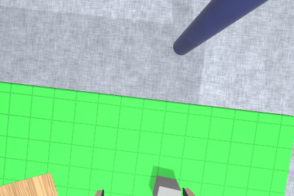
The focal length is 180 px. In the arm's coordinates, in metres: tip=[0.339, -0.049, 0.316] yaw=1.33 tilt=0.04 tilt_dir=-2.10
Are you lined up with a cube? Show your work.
Cube: pixel (166, 193)
Going straight down, the gripper lands at: (137, 126)
Error right in the picture ≈ 0.051 m
Error up in the picture ≈ -0.119 m
Picture right, in the arm's axes = (cos(yaw), sin(yaw)) = (cos(1.33), sin(1.33)) = (0.238, 0.971)
Picture up, in the arm's axes = (-sin(yaw), cos(yaw)) = (-0.971, 0.238)
Move = error right × picture right + error up × picture up = 0.051 × (0.238, 0.971) + (-0.119) × (-0.971, 0.238) = (0.128, 0.021) m
New position = tip + move = (0.339, -0.049) + (0.128, 0.021) = (0.467, -0.028) m
Distance to move = √(0.128² + 0.021²) = 0.130 m
Lined up (within 0.02 m)? 0.130 ≥ 0.02, so no
